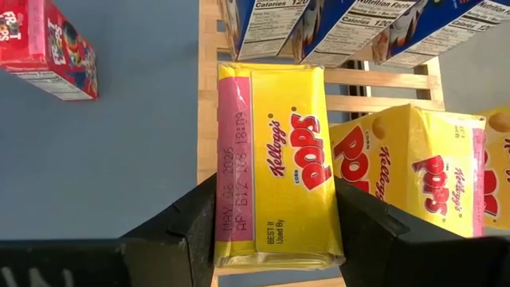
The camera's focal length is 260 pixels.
Q: How far in front of the tool tip does the blue cereal box near (340, 24) sit along the gripper's pointing direction, ignoring sideways offset? Use m.
A: 0.092
Q: Is the blue cereal box near (340, 24) sitting left or right of the fingertips?
A: right
Q: According to the camera on the gripper, do we move up or down to point at the blue cereal box near (340, 24)?
A: up
Q: I want to know how far the yellow cereal box near (279, 226) is from the camera. Use m.
A: 0.079
